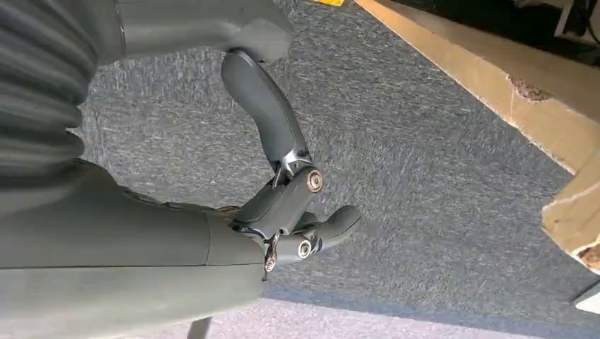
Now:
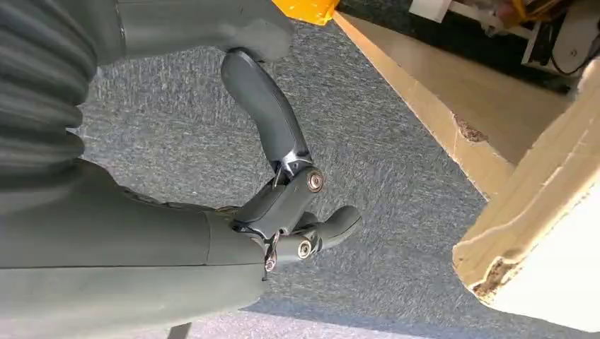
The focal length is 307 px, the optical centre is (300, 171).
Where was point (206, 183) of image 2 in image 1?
[224, 172]
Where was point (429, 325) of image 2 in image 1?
[451, 311]
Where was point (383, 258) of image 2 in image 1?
[403, 244]
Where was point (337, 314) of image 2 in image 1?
[357, 301]
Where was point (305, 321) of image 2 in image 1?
[325, 308]
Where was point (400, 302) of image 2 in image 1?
[421, 289]
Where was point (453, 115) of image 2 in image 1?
[507, 75]
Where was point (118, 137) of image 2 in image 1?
[137, 128]
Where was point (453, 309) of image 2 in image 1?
[476, 296]
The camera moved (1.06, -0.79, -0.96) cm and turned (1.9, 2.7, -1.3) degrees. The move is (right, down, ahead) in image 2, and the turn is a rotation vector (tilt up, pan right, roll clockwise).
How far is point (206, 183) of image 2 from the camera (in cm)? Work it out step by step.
Same point in image 1: (224, 172)
Lens distortion: small
Corrected for the turn = (224, 172) rotated by (-1.9, -2.7, 1.3) degrees = (208, 180)
Shift in y = 180 - 183 = -3 px, too small to triangulate
Estimated depth ~ 92.8 cm
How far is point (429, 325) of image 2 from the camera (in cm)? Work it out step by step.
Same point in image 1: (451, 311)
Lens distortion: small
Corrected for the turn = (451, 311) rotated by (-1.9, -2.7, 1.3) degrees = (432, 324)
Shift in x = 432 - 429 = 3 px, too small to triangulate
Estimated depth ~ 131.4 cm
